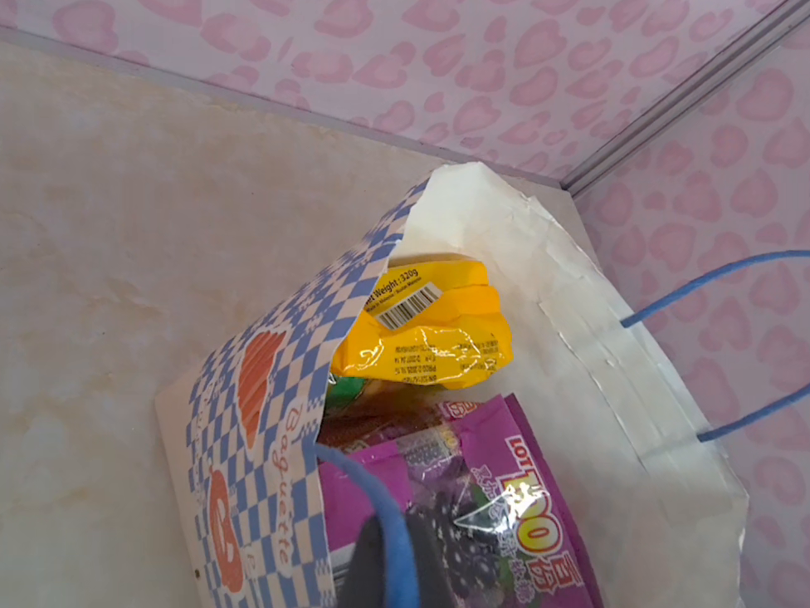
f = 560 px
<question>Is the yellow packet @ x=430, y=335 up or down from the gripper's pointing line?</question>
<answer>Down</answer>
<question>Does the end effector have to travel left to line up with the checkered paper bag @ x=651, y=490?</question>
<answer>No</answer>
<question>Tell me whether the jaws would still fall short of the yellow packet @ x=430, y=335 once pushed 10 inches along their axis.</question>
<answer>No</answer>
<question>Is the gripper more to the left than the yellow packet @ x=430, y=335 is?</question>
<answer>Yes</answer>
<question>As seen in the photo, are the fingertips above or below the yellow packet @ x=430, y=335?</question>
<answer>Below</answer>
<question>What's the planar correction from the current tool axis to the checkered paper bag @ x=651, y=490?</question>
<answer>6.2 inches right, then 7.4 inches down</answer>
